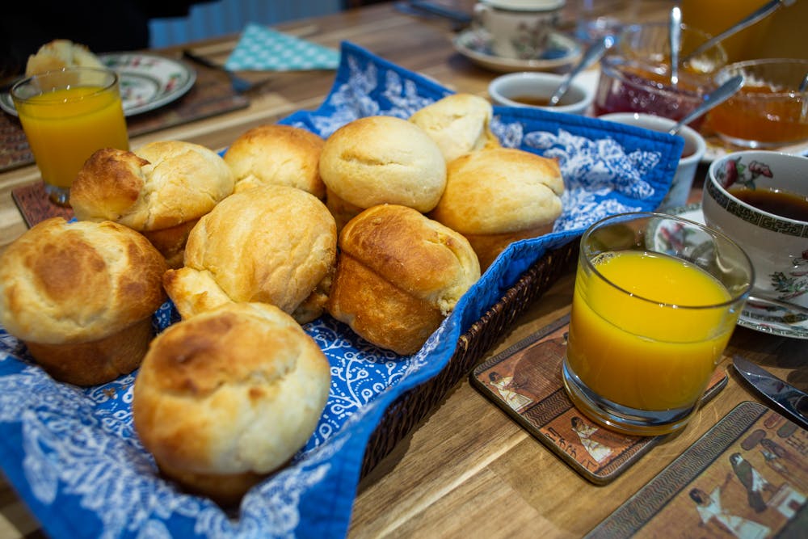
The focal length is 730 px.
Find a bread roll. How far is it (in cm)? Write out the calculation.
Position in the image: (229, 398)
Edges: (157, 465), (301, 330)
Size in the image = √((301 − 157)² + (465 − 330)²) = 197 px
Actual size ≈ 8.0 cm
Distance from the camera = focal length × actual size ÷ size in the image = 730 × 8.0 ÷ 197 = 29.6 cm
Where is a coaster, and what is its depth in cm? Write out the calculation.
Position in the image: (553, 407)
Edges: (490, 359), (641, 456)
Size in the image = √((641 − 490)² + (456 − 359)²) = 179 px
Actual size ≈ 8.9 cm
Distance from the camera = focal length × actual size ÷ size in the image = 730 × 8.9 ÷ 179 = 36.3 cm
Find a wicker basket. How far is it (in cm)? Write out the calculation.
Position in the image: (465, 355)
Edges: (362, 476), (575, 242)
Size in the image = √((575 − 362)² + (476 − 242)²) = 316 px
Actual size ≈ 16.1 cm
Distance from the camera = focal length × actual size ÷ size in the image = 730 × 16.1 ÷ 316 = 37.2 cm
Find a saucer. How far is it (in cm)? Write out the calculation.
Position in the image: (501, 64)
Edges: (456, 49), (580, 56)
Size in the image = √((580 − 456)² + (56 − 49)²) = 124 px
Actual size ≈ 13.0 cm
Distance from the camera = focal length × actual size ÷ size in the image = 730 × 13.0 ÷ 124 = 76.5 cm
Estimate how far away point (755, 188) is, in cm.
43.0
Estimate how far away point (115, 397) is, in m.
0.359
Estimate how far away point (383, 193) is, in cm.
40.3
